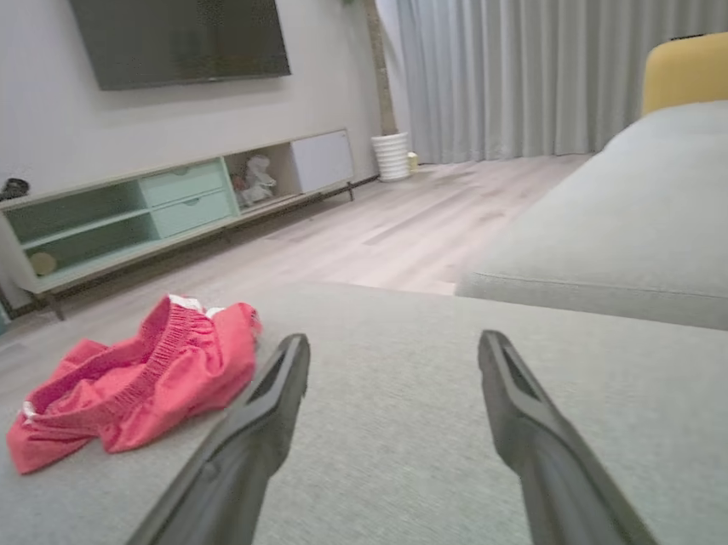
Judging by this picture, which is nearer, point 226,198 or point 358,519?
point 358,519

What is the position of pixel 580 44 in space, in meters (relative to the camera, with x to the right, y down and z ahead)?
(1.588, -1.673, 3.115)

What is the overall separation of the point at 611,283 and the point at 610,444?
339mm

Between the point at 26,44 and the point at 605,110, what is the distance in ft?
11.547

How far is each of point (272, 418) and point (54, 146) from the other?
2415 mm

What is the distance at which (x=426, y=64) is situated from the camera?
3.883 m

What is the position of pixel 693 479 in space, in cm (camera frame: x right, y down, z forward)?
(15.8, 9.9, 18.0)

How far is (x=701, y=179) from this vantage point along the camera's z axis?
2.351ft

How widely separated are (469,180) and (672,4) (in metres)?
1.718

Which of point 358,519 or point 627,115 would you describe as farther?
point 627,115

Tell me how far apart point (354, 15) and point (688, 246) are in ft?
11.702

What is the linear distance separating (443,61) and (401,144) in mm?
903

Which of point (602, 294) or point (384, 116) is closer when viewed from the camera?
point (602, 294)

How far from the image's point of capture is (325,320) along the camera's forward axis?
0.450 meters

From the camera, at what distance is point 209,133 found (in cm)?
257.0

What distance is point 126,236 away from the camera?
2112mm

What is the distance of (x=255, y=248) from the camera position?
235.5 centimetres

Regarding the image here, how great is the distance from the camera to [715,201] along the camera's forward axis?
0.593 m

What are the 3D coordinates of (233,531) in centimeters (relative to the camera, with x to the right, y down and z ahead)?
(-2.1, 4.1, 6.3)

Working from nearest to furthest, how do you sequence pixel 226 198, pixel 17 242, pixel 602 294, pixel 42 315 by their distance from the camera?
pixel 602 294 < pixel 17 242 < pixel 42 315 < pixel 226 198

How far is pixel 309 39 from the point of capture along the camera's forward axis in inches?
122.95

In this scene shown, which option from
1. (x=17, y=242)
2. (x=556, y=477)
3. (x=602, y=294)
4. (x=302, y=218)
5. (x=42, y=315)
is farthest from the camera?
(x=302, y=218)

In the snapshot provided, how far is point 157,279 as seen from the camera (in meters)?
2.115
